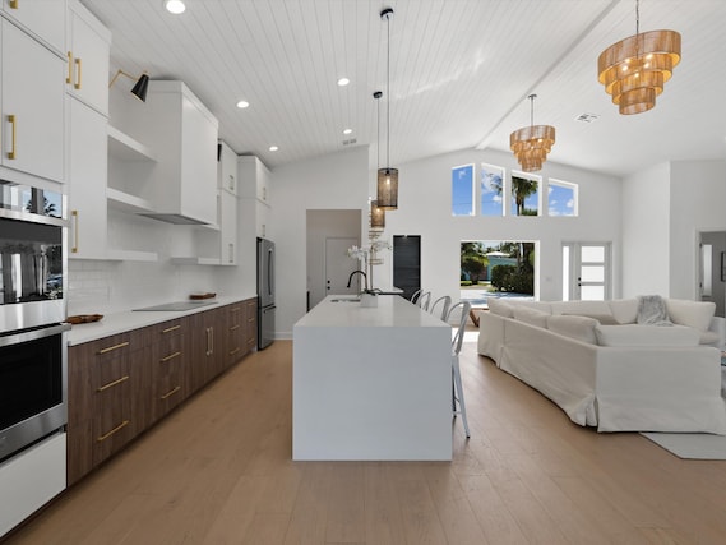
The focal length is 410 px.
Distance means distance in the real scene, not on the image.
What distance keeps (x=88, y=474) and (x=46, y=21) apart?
238 centimetres

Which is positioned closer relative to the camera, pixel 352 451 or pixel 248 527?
pixel 248 527

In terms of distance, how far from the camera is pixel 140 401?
8.77 ft

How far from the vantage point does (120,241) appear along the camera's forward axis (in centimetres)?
334

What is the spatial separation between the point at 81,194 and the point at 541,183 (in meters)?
8.76

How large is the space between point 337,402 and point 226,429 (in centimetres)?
104

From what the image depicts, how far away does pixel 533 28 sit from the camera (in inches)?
160

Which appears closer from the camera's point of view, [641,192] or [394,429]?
[394,429]

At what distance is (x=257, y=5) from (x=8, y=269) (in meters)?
2.38

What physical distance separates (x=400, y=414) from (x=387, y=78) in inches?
143

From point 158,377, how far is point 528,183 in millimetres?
8432

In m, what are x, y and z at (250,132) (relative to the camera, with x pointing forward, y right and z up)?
(5.21, -1.46, 1.82)

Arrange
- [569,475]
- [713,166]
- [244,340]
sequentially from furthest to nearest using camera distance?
[713,166] > [244,340] > [569,475]

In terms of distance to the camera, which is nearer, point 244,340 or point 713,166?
point 244,340

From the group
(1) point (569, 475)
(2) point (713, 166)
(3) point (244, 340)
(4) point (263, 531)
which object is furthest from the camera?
(2) point (713, 166)

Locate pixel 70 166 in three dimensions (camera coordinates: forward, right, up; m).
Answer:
(2.36, -1.75, 0.63)

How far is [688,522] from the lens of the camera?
1948 mm

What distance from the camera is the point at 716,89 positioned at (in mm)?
5179

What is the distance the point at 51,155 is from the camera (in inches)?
73.6

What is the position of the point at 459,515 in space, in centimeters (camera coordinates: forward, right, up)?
(196, 46, -116)

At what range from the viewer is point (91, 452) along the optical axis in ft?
7.03

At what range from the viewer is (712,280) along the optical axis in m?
7.54

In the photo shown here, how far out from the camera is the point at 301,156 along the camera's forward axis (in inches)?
266
